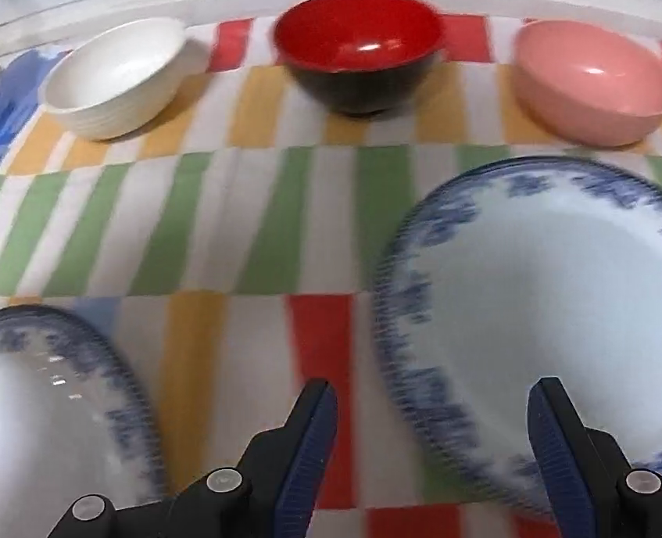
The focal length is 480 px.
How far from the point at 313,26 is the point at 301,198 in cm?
14.2

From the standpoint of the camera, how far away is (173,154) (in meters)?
0.330

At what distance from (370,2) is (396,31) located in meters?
0.032

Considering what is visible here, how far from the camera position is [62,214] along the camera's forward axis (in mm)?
311

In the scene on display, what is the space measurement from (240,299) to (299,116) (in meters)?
0.152

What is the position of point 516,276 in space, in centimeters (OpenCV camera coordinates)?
(9.9, 0.4, 24.6)

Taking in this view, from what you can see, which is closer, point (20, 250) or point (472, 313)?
point (472, 313)

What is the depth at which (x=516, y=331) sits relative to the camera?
0.753 ft

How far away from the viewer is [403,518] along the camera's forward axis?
7.33 inches

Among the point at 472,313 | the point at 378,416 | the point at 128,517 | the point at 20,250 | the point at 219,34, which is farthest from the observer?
the point at 219,34

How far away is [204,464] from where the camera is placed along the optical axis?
0.207 metres

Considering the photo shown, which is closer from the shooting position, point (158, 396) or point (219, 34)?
point (158, 396)

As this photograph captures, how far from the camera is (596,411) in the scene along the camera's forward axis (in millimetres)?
197

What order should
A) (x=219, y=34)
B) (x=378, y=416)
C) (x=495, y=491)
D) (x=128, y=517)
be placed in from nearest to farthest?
(x=128, y=517) < (x=495, y=491) < (x=378, y=416) < (x=219, y=34)

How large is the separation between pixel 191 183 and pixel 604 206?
26.4 centimetres

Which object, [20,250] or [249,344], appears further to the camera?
[20,250]

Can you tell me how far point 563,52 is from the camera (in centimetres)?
31.7

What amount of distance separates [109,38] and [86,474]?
1.128 ft

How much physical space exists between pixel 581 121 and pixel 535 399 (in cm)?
23.5

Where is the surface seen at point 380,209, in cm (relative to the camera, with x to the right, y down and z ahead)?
(2.9, -3.5, 28.3)

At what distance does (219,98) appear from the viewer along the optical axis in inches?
14.26

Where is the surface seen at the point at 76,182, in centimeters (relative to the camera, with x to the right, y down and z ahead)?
(-19.8, -6.3, 32.8)

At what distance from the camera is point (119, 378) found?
0.223 m
